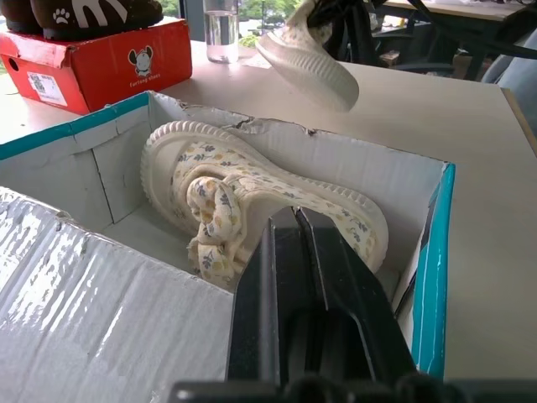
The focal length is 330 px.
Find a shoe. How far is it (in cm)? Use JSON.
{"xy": [65, 20], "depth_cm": 35.6}
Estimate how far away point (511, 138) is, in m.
0.407
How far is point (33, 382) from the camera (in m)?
0.108
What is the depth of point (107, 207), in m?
0.237
